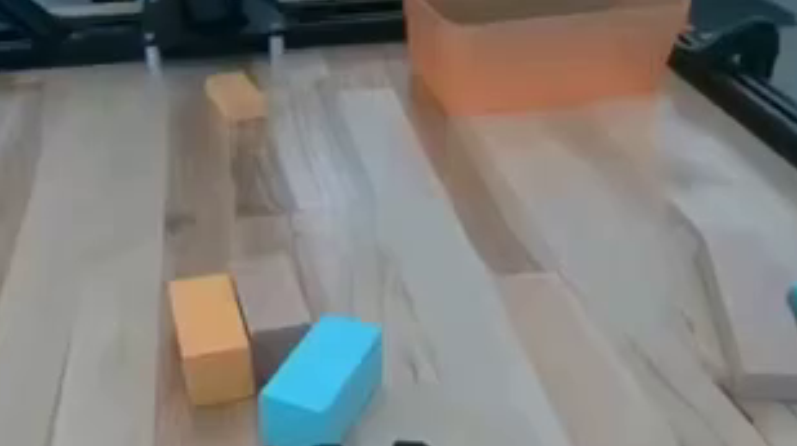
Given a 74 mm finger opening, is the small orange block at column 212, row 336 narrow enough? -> yes
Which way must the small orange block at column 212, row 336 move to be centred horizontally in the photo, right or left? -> right
